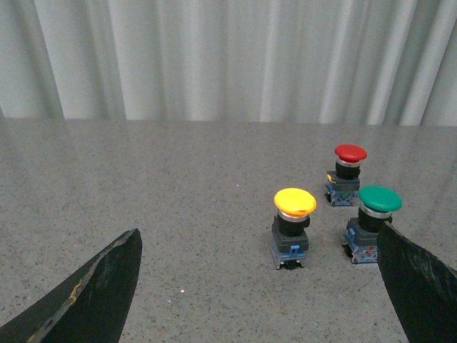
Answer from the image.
Is the breadth of the yellow cap @ (294, 201) smaller than 64 millimetres? Reply YES or NO. YES
Give me the depth of the green button @ (381, 199). Measure in millimeters. Its depth is about 260 millimetres.
Checking: how far is the yellow cap @ (294, 201) from my camera right now (millimeters)? I'd say 259 millimetres.
